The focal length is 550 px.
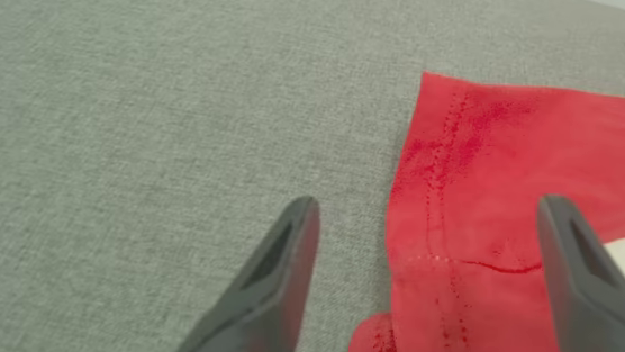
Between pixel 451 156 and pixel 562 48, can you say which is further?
pixel 562 48

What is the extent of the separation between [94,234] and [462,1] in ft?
0.79

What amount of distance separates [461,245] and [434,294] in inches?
0.87

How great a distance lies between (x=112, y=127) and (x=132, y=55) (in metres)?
0.05

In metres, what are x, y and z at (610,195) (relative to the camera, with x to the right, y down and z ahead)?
(0.106, 0.006, 0.177)

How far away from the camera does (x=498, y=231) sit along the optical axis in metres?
0.17

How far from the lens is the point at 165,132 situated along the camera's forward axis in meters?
0.21

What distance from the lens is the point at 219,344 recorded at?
7.6 cm

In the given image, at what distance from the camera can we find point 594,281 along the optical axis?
0.08 meters

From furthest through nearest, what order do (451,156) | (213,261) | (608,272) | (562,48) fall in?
(562,48)
(451,156)
(213,261)
(608,272)

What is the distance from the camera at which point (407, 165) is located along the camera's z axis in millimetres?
191

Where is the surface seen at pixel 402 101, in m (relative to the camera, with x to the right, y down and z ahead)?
(0.039, -0.032, 0.229)

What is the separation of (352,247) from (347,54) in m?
0.11

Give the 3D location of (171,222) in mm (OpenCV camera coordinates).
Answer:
(-44, 15, 182)

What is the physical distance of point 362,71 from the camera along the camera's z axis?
244 mm

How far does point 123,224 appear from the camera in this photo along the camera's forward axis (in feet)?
0.59

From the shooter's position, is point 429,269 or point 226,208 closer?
point 429,269

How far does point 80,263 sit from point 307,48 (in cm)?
13.5

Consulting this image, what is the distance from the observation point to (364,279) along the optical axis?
6.66 inches

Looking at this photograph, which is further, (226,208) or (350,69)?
(350,69)

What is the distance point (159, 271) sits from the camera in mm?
170

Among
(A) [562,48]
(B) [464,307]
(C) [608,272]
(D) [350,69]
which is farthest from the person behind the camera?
(A) [562,48]

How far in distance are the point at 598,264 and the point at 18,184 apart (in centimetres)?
17.7
